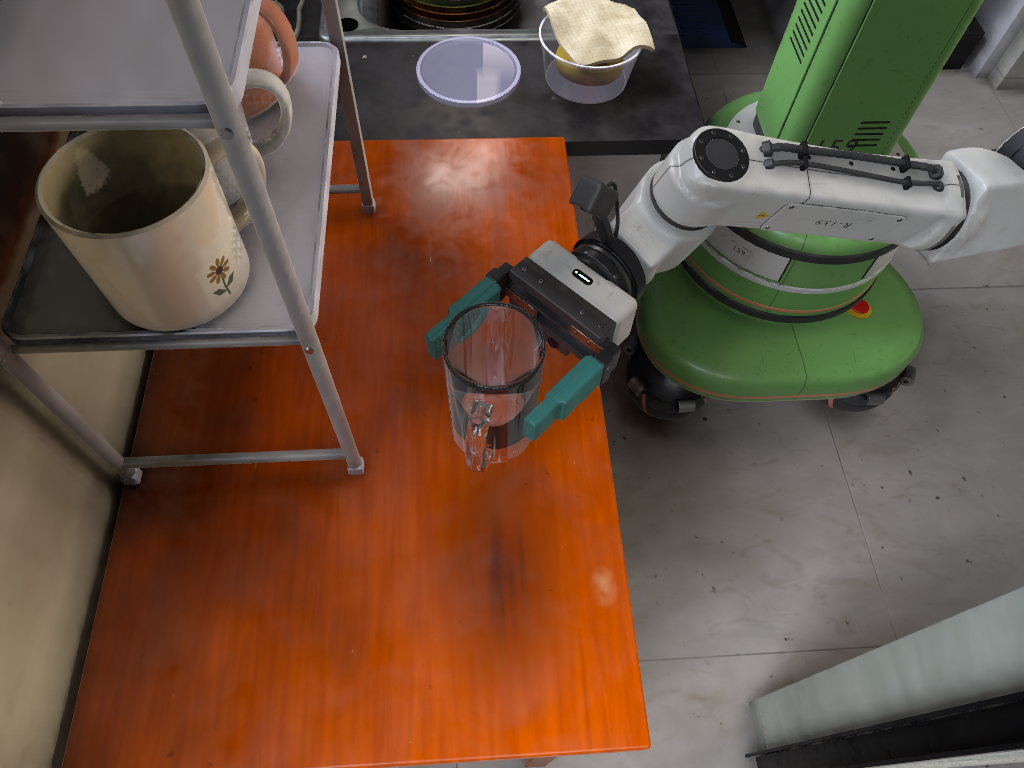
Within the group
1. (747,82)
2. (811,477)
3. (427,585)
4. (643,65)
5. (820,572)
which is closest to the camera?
(427,585)

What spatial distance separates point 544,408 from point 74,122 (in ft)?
1.091

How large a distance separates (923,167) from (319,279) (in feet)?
1.588

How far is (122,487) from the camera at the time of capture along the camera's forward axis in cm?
62.1

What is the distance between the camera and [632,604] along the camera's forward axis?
4.400ft

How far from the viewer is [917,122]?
2047 mm

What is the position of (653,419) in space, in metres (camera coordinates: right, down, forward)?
(0.299, 0.075, 1.539)

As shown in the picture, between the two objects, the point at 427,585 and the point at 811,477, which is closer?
the point at 427,585

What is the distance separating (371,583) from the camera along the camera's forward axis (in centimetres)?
57.0

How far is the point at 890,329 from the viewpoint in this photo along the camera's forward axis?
135.6 cm

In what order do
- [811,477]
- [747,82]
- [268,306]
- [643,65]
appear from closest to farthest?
[268,306]
[643,65]
[811,477]
[747,82]

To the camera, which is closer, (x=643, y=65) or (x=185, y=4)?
(x=185, y=4)

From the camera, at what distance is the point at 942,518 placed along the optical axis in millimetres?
1446

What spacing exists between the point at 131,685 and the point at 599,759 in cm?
89.8

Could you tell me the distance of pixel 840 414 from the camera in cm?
156.0

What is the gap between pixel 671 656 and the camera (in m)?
1.297

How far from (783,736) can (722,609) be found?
10.09 inches

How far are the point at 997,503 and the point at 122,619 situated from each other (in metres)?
1.568

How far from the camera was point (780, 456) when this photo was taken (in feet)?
4.936

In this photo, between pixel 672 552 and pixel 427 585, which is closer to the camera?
pixel 427 585

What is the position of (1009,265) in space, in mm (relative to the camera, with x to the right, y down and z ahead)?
(1221, -291, 1788)

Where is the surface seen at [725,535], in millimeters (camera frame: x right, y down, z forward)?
(414, 294, 1414)

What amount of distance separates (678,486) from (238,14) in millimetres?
1272
